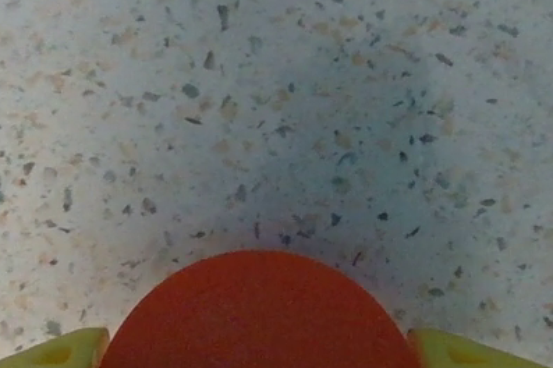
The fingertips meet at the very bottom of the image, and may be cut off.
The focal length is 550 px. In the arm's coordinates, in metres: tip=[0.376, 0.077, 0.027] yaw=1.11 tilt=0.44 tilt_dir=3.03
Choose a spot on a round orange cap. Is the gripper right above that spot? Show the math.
Round orange cap: at (261, 358)
Where the gripper would land: (262, 362)
Gap right in the image ≈ 0.002 m
Gap up in the image ≈ 0.007 m
Image right, in the arm's axes = (cos(yaw), sin(yaw)) = (cos(1.11), sin(1.11)) = (0.445, 0.896)
Image up, in the arm's axes = (-sin(yaw), cos(yaw)) = (-0.896, 0.445)
Move = gap right * image right + gap up * image up = 0.002 * (0.445, 0.896) + 0.007 * (-0.896, 0.445) = (-0.005, 0.005) m
Target = tip + move = (0.376, 0.077) + (-0.005, 0.005) = (0.371, 0.082) m
Distance to move = sqrt((-0.005)^2 + 0.005^2) = 0.007 m
Lined up (within 0.02 m)? 0.007 < 0.02, so yes
